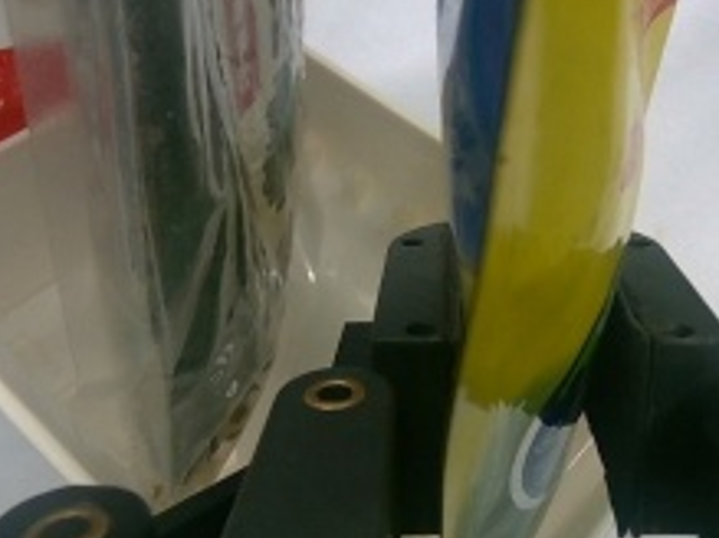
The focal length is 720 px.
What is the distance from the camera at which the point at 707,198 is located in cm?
28.3

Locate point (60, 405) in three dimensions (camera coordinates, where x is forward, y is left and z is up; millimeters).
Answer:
(231, 90, -42)

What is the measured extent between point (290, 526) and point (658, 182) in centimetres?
27.0

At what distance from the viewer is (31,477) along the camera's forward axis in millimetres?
226

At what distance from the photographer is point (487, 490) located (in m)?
0.085

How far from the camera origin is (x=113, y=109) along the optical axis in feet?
0.345

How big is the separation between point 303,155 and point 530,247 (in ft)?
0.732

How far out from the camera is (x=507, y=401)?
8.1 cm

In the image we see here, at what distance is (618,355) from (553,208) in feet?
0.079

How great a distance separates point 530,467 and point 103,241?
0.078 metres

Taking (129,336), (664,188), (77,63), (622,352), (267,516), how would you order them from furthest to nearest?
(664,188), (129,336), (77,63), (622,352), (267,516)

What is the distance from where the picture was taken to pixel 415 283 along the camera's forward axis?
96 mm

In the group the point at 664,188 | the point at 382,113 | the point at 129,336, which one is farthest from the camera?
the point at 664,188

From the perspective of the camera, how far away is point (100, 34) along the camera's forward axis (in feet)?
0.334

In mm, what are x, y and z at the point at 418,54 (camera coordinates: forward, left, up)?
(339, -29, 100)

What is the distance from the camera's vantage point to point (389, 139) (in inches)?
9.85

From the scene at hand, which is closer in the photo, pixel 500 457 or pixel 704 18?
pixel 500 457

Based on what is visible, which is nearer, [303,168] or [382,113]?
[382,113]

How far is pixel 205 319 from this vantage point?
0.419 feet

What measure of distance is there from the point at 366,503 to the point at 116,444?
0.588 ft

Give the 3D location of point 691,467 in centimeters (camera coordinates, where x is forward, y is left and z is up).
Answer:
(7.8, -3.9, -2.3)

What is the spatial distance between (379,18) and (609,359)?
30.3 centimetres

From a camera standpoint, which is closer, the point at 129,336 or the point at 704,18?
the point at 129,336
